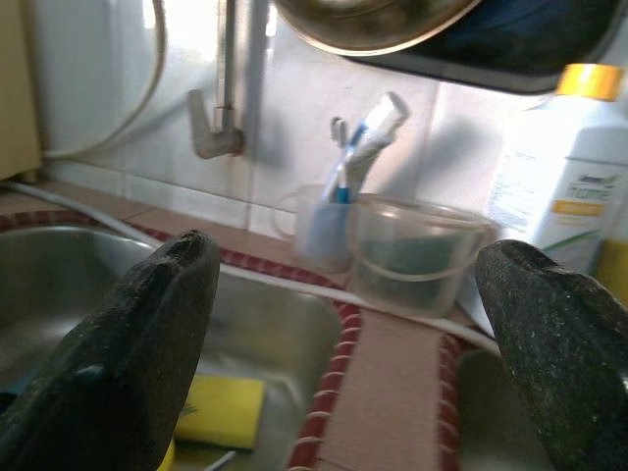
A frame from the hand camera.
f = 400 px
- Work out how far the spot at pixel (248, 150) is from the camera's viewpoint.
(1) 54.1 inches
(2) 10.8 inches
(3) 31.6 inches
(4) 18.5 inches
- (4)
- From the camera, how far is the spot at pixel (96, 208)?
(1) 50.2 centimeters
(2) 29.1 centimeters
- (1)
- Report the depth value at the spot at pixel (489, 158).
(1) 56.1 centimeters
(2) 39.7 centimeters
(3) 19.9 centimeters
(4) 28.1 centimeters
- (2)
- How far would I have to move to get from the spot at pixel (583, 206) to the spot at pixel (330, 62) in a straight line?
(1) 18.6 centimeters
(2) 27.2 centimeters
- (2)
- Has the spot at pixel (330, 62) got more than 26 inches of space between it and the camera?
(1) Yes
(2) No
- (2)
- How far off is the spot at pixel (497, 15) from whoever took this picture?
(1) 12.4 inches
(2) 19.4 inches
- (1)
